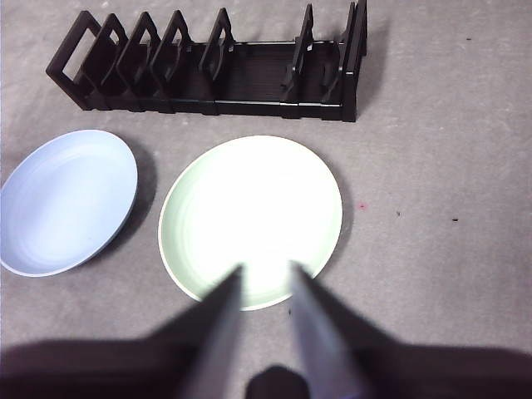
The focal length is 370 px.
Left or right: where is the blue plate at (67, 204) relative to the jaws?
Pretty sure it's left.
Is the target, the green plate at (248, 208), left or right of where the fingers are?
Should be left.
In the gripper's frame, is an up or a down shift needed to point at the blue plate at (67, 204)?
To aim directly at the blue plate at (67, 204), the end effector must shift, in its own frame, down.
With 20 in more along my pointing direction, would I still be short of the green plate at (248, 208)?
no
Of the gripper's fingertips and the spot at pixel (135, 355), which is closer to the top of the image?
The gripper's fingertips are closer to the top edge than the spot at pixel (135, 355).
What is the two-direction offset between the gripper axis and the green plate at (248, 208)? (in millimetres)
The gripper should go 26 mm to the left and 92 mm down.
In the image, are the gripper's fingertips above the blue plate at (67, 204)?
No.
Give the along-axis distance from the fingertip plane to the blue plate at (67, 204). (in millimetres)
Roughly 330 mm.
